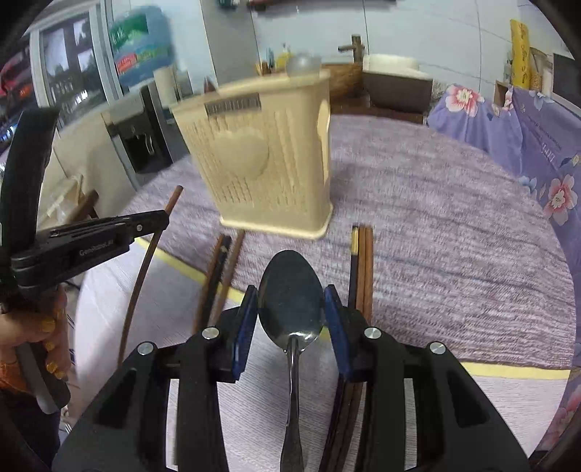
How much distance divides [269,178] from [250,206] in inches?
1.93

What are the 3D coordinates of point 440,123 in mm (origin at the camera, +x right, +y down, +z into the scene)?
(466, -345, 516)

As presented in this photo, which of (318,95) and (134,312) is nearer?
(318,95)

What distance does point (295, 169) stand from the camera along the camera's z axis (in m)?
0.179

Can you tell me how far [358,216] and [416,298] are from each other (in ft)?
0.380

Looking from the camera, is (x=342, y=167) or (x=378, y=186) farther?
(x=342, y=167)

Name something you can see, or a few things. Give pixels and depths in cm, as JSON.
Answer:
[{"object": "spoon", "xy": [291, 291], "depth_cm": 11.1}]

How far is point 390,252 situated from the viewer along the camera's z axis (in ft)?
0.673

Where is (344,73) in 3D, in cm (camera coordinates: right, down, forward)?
(18.5, -55.8, 60.8)

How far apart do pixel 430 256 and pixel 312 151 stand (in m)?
0.152

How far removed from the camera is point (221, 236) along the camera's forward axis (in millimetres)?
249

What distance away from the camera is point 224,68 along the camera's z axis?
2.521 feet

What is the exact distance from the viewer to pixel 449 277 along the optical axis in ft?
0.558

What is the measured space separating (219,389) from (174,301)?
10.5 cm

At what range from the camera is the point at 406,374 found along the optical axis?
6.1cm

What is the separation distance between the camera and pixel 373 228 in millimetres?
230

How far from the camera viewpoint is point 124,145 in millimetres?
816

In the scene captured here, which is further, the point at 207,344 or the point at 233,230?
the point at 233,230
